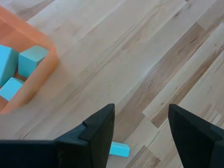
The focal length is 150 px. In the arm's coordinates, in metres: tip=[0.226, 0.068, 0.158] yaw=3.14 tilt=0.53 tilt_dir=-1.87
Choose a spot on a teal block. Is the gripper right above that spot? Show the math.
Teal block: pixel (119, 149)
Going straight down, the gripper lands at: (120, 110)
Error right in the picture ≈ -0.004 m
Error up in the picture ≈ -0.064 m
Picture right, in the arm's axes = (cos(yaw), sin(yaw)) = (cos(3.14), sin(3.14)) = (-1.000, 0.002)
Picture up, in the arm's axes = (-sin(yaw), cos(yaw)) = (-0.002, -1.000)
Move = error right × picture right + error up × picture up = -0.004 × (-1.000, 0.002) + (-0.064) × (-0.002, -1.000) = (0.004, 0.064) m
New position = tip + move = (0.226, 0.068) + (0.004, 0.064) = (0.230, 0.132) m
Length of the move = √(0.004² + 0.064²) = 0.064 m
Lined up (within 0.02 m)? 0.064 ≥ 0.02, so no
